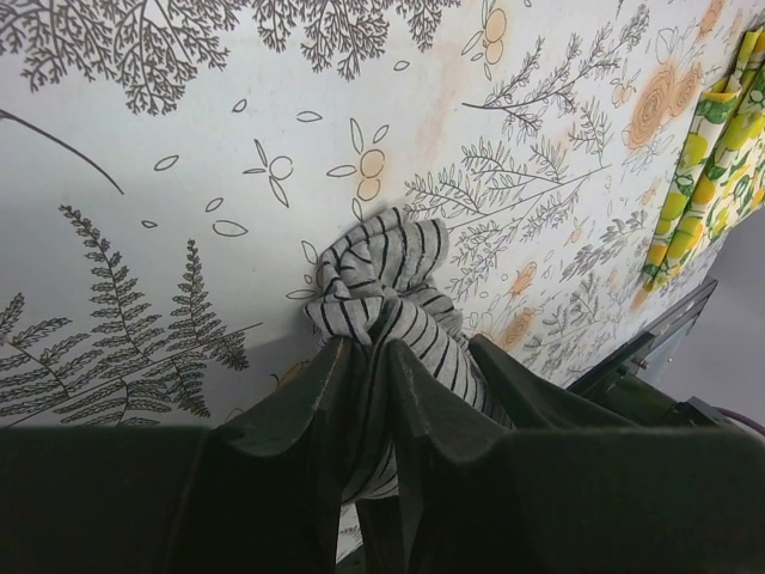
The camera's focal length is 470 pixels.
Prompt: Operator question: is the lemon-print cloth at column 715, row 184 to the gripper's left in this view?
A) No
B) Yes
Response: A

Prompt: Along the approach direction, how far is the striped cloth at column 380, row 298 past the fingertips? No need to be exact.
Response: 1 cm

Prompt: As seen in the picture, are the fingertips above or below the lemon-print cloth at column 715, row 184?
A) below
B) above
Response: A

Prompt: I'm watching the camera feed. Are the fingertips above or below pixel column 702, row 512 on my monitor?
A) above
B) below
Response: A

